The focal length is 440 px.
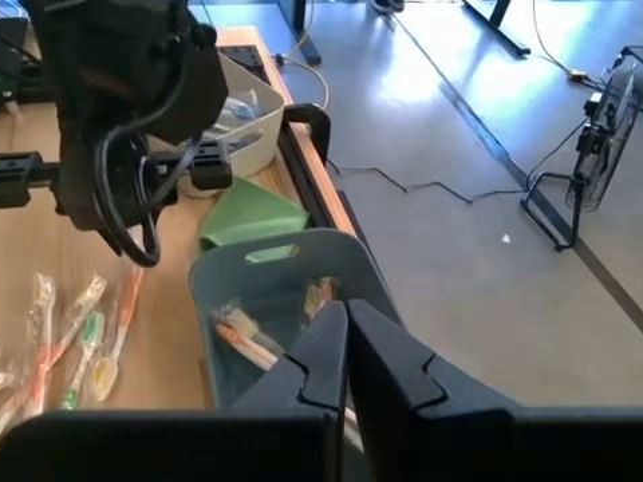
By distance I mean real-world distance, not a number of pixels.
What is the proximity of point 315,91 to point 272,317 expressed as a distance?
6.431 ft

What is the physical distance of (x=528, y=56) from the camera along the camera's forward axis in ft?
8.900

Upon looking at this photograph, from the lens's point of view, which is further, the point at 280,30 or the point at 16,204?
the point at 280,30

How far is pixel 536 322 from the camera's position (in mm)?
1456

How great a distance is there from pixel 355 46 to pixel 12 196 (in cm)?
253.1

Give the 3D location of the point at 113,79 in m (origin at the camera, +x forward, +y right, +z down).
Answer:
(0.229, -0.113, -0.087)

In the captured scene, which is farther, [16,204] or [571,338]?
[571,338]

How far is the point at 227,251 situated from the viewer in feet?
1.123

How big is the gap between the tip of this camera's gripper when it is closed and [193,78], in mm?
197

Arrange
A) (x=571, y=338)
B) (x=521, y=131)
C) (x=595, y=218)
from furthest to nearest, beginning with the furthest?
(x=521, y=131) → (x=595, y=218) → (x=571, y=338)

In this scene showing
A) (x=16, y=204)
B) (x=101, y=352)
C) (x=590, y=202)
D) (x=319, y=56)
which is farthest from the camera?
(x=319, y=56)

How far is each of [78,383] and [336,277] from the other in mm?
225

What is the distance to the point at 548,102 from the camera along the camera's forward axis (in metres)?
2.387

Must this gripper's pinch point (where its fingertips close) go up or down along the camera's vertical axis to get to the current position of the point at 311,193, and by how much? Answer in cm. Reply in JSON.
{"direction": "up", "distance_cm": 7.2}

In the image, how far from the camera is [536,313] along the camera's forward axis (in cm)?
148.0

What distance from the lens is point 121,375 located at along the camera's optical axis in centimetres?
34.2

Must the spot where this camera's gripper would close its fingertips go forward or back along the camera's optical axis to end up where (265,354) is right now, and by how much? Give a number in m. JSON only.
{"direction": "forward", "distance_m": 0.234}

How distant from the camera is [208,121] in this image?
0.890ft

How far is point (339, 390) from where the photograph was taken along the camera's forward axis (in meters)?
0.063

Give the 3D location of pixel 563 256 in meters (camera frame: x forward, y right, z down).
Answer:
(1.667, 0.919, 0.059)

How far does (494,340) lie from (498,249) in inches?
15.74

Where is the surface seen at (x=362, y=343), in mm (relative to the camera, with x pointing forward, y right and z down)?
(83, 8, 20)

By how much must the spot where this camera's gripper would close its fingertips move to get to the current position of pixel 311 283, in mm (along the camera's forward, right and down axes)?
(282, -17, 20)

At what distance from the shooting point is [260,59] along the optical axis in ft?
2.090

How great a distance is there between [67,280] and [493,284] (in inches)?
56.02

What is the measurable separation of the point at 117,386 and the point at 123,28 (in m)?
0.261

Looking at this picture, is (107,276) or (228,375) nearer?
(228,375)
